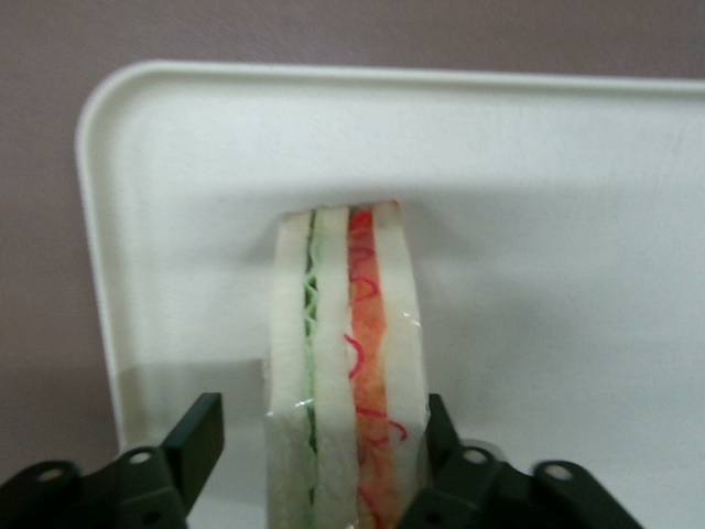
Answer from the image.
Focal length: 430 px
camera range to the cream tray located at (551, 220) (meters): 0.180
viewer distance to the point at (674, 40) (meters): 0.165
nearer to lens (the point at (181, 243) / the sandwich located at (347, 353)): sandwich located at (347, 353)
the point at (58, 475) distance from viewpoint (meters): 0.101
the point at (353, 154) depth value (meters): 0.170
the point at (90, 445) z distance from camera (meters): 0.204
